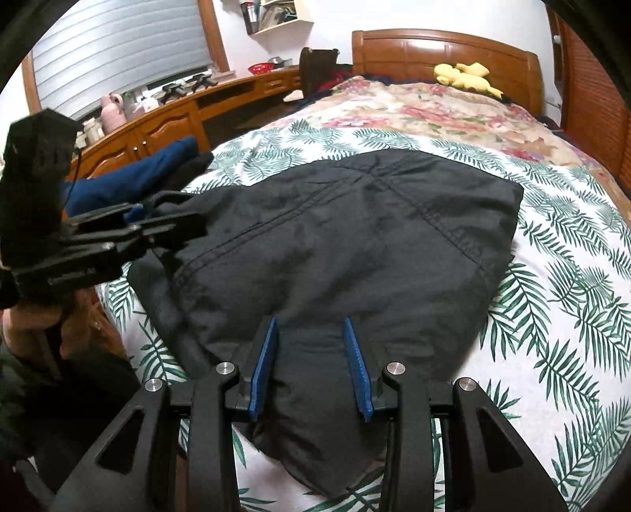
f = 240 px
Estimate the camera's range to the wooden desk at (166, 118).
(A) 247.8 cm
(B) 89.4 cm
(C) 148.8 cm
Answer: (B)
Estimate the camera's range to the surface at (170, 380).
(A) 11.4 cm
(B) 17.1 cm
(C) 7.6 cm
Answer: (B)
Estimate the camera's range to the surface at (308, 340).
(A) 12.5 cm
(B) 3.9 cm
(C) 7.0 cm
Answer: (A)
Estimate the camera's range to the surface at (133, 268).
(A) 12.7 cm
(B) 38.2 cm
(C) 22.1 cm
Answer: (C)
